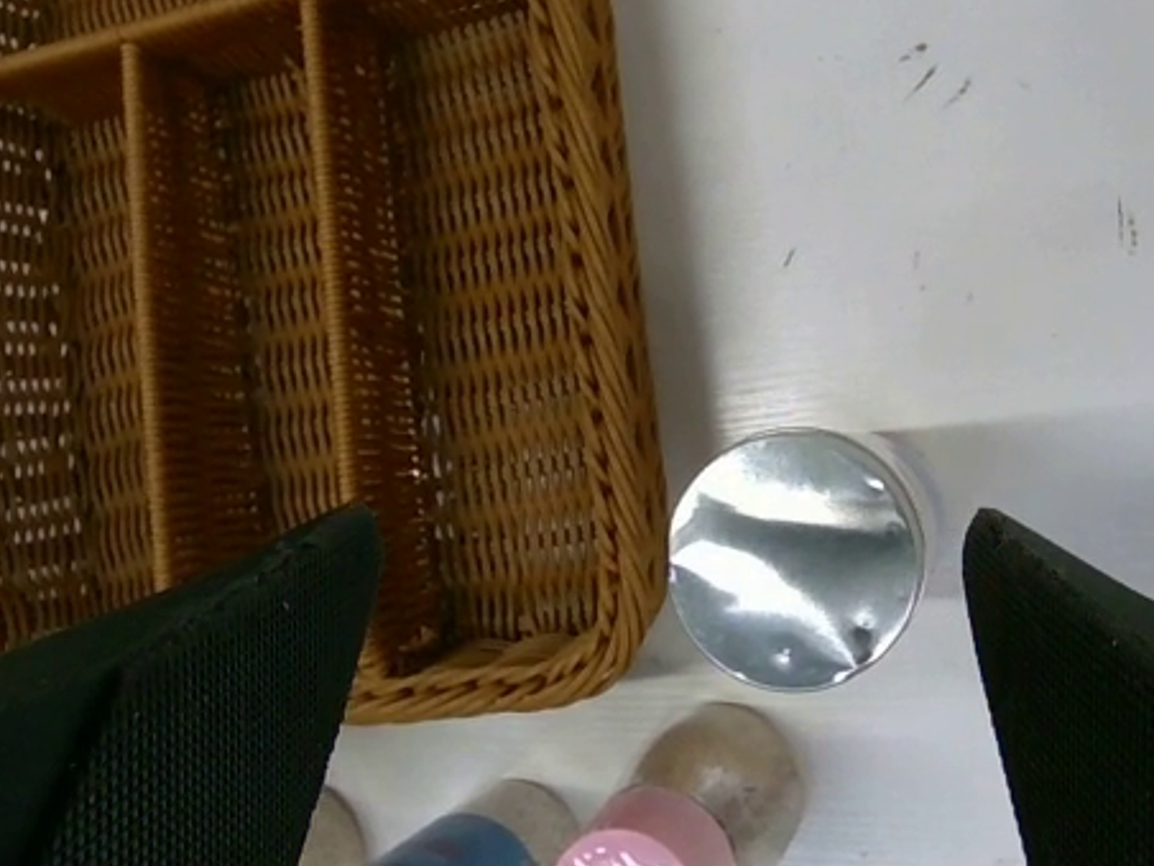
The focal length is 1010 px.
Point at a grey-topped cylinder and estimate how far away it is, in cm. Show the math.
Pixel: (800, 535)
Edges: (800, 430), (800, 691)
Span in pixels = 691 − 430 = 261 px
Actual span ≈ 5.7 cm
Distance from the camera = focal length × actual span / span in pixels = 1010 × 5.7 / 261 = 22.1 cm
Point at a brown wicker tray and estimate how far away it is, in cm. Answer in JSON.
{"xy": [279, 162], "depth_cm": 42.7}
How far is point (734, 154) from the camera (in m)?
0.38
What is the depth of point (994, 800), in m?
0.35
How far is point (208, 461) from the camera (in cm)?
40.0
